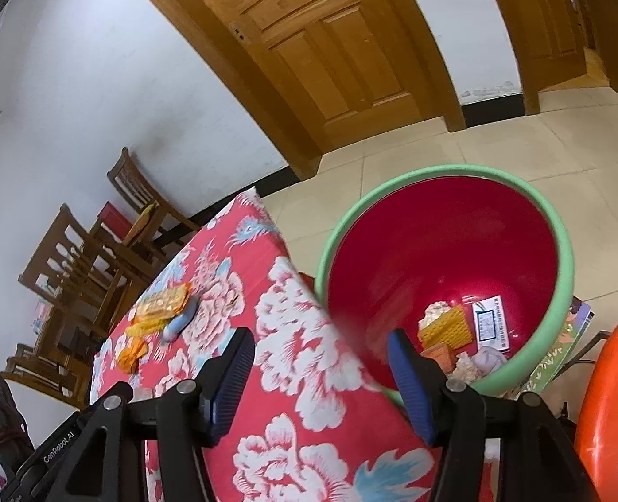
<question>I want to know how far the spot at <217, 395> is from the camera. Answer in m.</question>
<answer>Its depth is about 0.072 m.</answer>
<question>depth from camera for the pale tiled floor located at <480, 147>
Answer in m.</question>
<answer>Around 0.964 m.</answer>
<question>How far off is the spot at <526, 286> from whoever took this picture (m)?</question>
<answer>It's about 0.277 m away.</answer>
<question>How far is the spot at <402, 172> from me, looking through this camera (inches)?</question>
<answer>45.2 in from the camera.</answer>
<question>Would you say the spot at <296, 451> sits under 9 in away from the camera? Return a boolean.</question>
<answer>true</answer>
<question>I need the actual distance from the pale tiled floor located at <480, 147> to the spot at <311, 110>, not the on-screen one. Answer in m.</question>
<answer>They're about 0.938 m apart.</answer>
